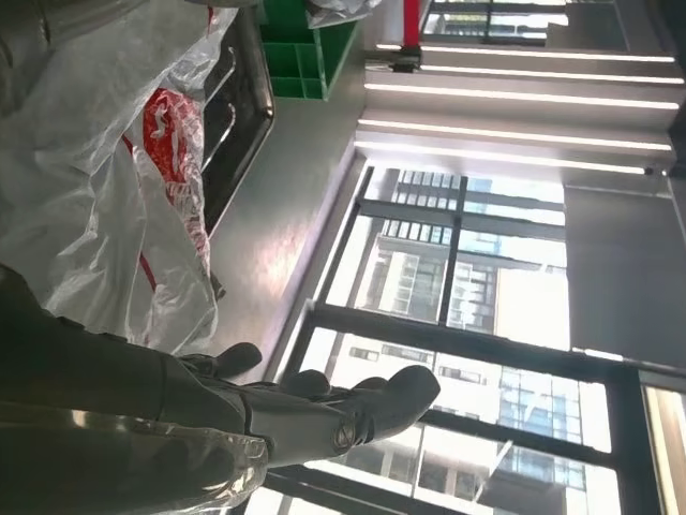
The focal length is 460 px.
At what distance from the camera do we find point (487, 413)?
2997 millimetres

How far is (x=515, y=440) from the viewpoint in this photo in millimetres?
2882

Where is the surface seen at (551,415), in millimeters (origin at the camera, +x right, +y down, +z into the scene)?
(1309, 1000, 2976)

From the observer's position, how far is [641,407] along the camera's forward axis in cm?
300.2

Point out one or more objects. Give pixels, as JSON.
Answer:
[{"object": "package", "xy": [127, 204]}]

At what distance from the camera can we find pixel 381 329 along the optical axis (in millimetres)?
3332

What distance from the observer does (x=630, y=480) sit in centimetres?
271.7

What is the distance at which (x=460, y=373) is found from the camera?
319.1 cm

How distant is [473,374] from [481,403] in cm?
21.2

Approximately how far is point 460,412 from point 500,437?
26.7 cm

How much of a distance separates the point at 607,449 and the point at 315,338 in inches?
76.66

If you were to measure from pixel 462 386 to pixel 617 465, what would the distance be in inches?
37.49

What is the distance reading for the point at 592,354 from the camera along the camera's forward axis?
321.1cm

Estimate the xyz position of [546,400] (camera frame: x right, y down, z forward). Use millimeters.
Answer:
(1305, 926, 3046)

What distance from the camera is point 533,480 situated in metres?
2.73
